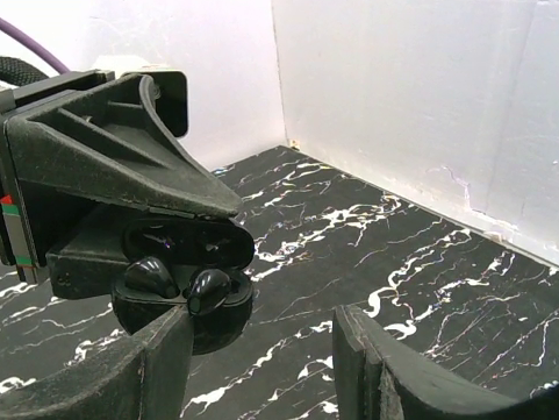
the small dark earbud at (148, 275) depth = 0.154 m
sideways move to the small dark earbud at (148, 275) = left 0.039 m
